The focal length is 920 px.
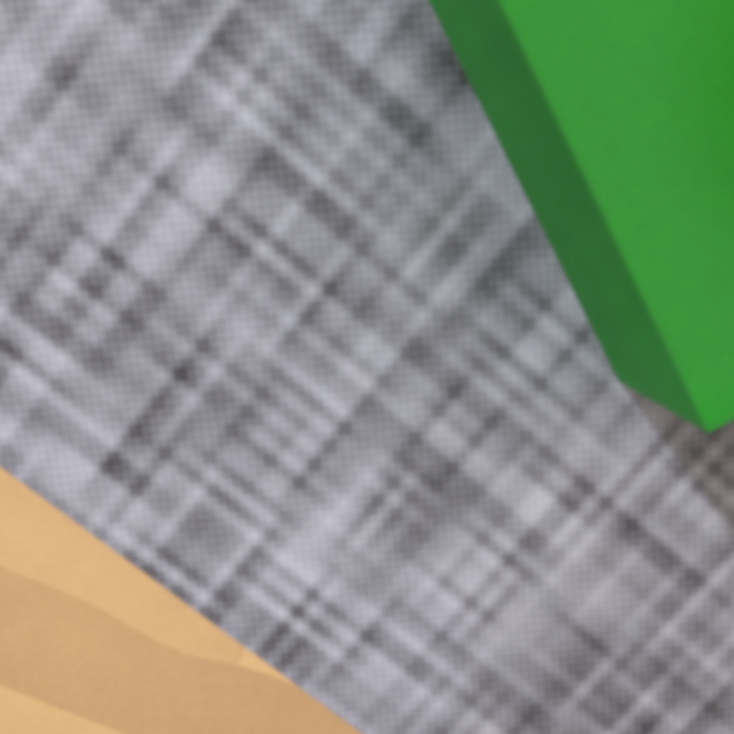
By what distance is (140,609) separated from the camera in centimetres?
12.0

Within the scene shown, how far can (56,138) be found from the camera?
11.2cm

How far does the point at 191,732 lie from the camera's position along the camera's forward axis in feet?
0.402

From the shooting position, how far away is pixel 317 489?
0.386 ft

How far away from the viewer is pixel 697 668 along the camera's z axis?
0.395 ft

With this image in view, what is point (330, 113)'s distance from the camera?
112 mm

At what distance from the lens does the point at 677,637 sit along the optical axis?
0.393 feet

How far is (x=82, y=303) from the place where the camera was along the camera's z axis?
0.115 meters

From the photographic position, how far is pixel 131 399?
4.58 inches

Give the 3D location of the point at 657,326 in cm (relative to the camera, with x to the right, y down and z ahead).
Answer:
(2.6, -0.4, 8.2)
